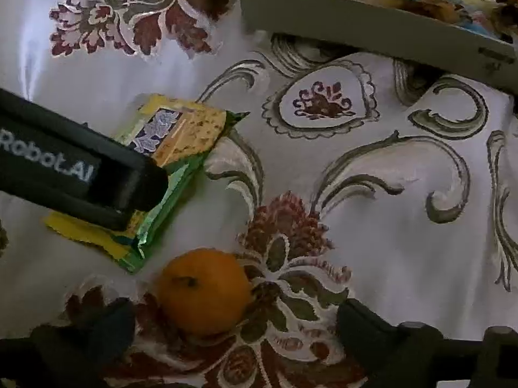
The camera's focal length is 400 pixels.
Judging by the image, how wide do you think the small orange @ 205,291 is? 3.7 cm
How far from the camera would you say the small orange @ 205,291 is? 15.2 cm
